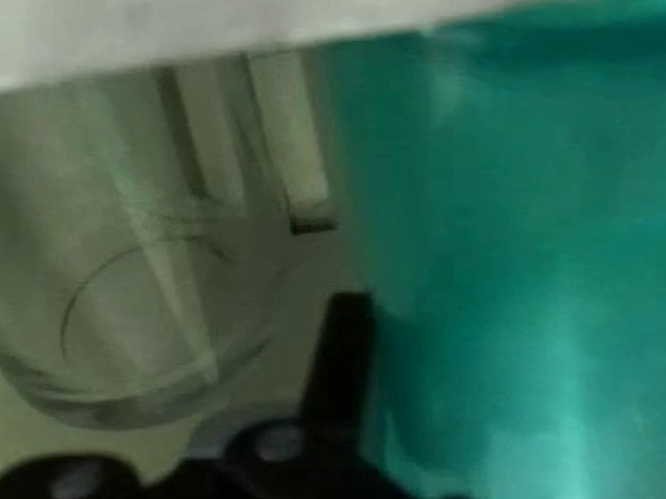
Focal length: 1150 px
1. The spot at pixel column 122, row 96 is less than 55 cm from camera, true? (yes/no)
Yes
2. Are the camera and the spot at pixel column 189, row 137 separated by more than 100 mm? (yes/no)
Yes
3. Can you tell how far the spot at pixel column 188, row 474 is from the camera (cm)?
Its depth is about 12.2 cm.
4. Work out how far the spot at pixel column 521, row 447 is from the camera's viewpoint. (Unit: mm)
It's about 150 mm away.
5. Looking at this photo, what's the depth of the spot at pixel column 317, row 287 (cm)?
Somewhere near 27.8 cm.
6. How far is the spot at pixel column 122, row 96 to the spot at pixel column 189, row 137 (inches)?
About 1.4 in apart.
